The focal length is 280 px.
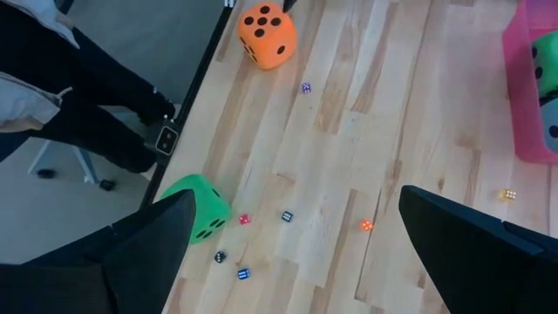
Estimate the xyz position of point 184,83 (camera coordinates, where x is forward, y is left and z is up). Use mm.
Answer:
(1529, 498, 386)

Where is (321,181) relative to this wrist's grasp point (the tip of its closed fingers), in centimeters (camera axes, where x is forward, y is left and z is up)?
(35.2, -6.1, -2.5)

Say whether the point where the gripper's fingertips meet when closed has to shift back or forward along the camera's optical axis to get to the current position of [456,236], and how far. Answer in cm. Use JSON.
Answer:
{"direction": "back", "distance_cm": 3.0}

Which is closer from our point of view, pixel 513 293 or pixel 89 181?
pixel 513 293

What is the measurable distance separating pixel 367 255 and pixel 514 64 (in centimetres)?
37.5

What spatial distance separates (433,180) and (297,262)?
0.800 ft

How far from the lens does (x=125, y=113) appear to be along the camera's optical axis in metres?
1.37

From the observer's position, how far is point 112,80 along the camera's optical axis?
3.167ft

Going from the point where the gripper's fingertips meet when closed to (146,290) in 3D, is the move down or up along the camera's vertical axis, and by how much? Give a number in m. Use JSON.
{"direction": "down", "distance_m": 0.017}

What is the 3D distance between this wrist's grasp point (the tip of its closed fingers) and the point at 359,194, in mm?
361

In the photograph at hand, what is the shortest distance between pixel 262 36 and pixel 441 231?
0.44 meters

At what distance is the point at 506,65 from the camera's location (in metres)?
0.46

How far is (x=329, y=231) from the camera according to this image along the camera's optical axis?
43.9 centimetres

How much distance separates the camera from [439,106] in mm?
464

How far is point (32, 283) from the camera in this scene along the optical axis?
0.143ft

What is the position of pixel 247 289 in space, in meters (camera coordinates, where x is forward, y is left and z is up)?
(0.435, 0.046, -0.206)

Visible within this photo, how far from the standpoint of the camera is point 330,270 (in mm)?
423

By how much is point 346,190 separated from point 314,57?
0.828 ft

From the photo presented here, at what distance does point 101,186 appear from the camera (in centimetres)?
137.8

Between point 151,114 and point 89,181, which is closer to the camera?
point 151,114

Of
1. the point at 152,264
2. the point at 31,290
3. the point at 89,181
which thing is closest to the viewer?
the point at 31,290

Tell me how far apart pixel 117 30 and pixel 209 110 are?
161.7 centimetres

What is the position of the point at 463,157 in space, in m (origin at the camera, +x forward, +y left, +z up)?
(0.437, -0.289, -0.004)

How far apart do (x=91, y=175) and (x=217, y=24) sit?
3.700 ft

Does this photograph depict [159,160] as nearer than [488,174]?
No

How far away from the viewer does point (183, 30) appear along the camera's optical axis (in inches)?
64.58

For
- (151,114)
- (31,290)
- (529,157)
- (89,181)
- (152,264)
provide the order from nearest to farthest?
(31,290) < (152,264) < (529,157) < (151,114) < (89,181)
